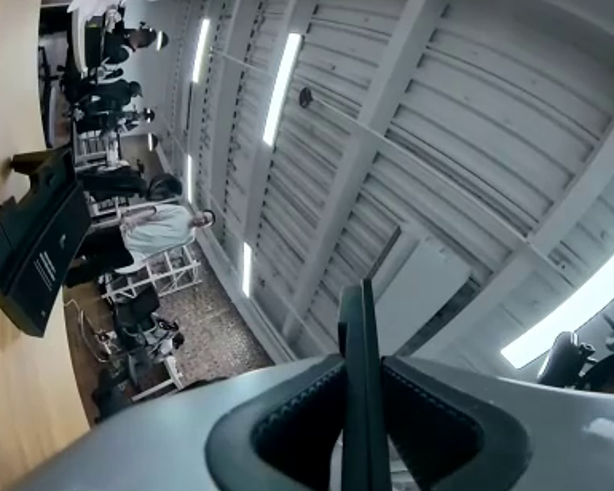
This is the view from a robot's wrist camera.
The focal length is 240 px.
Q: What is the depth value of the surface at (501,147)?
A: about 1.35 m
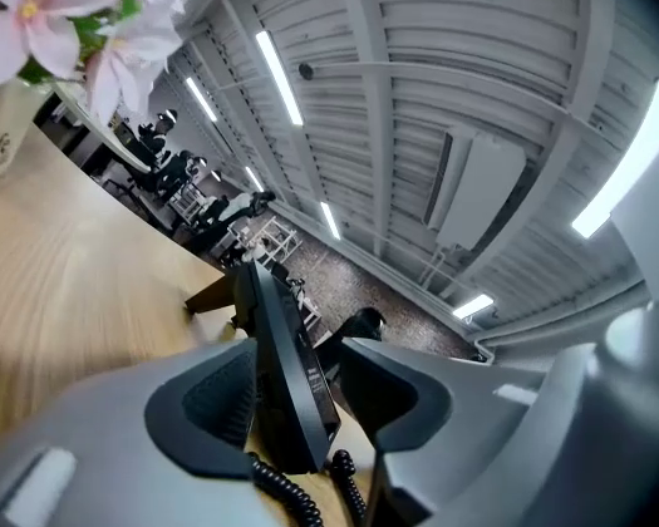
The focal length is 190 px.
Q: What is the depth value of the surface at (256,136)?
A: about 3.70 m
